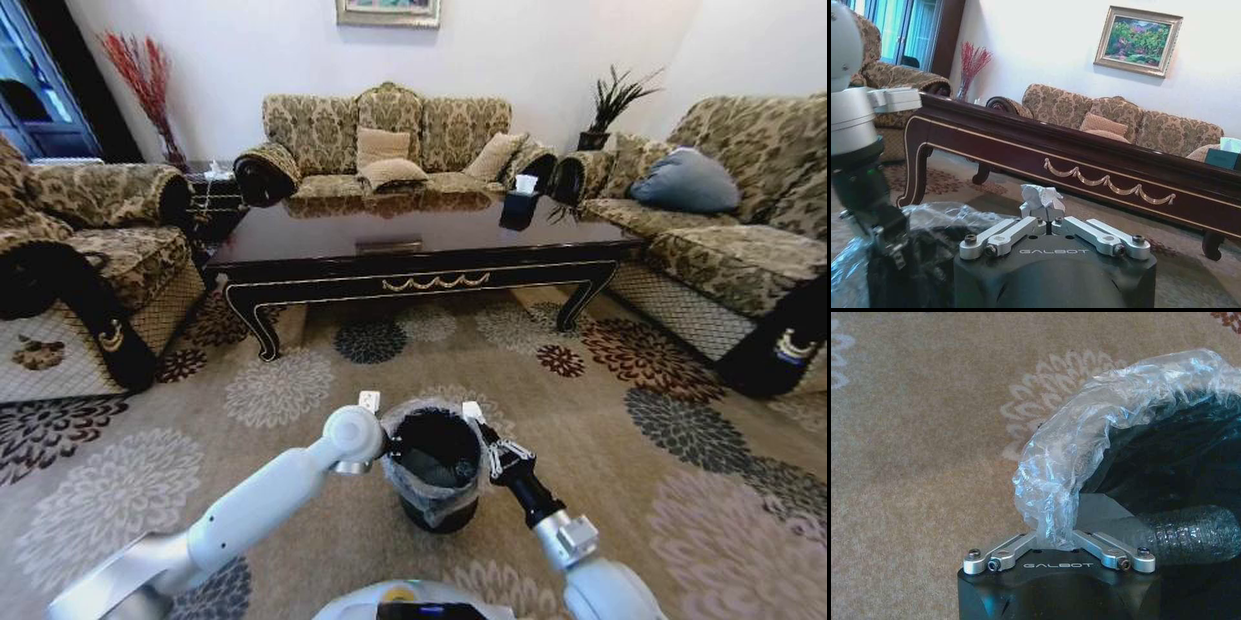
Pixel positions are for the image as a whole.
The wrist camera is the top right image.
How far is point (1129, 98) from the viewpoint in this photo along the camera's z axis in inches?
112.49

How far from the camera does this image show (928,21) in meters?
2.99

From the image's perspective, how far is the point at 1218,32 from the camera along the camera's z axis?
8.605 ft

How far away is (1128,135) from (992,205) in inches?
68.43

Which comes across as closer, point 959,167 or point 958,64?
point 959,167

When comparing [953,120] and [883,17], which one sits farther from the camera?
[883,17]

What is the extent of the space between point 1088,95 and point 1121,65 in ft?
1.57

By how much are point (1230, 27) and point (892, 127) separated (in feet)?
10.88

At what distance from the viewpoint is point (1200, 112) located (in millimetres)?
2694

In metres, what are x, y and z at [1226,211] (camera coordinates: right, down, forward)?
(0.624, 0.181, 0.799)

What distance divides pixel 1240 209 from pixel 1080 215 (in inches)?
37.53

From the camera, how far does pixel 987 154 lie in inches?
38.45

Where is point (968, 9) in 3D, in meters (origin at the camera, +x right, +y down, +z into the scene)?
(-0.837, -1.902, 3.250)

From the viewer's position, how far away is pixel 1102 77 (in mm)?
2915

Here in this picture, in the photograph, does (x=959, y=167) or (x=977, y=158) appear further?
(x=959, y=167)

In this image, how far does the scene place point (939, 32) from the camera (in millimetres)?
2954

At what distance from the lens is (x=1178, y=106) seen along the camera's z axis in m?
2.74

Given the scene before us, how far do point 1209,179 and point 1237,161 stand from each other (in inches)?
16.13

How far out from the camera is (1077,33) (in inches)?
116.07

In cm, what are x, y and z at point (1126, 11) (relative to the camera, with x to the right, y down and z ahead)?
(105.1, -162.8, 280.1)

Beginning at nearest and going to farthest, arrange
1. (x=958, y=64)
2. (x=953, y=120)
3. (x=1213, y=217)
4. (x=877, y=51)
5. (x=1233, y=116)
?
1. (x=1213, y=217)
2. (x=953, y=120)
3. (x=877, y=51)
4. (x=1233, y=116)
5. (x=958, y=64)

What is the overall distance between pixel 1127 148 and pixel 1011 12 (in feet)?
9.70

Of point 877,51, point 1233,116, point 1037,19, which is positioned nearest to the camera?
point 877,51
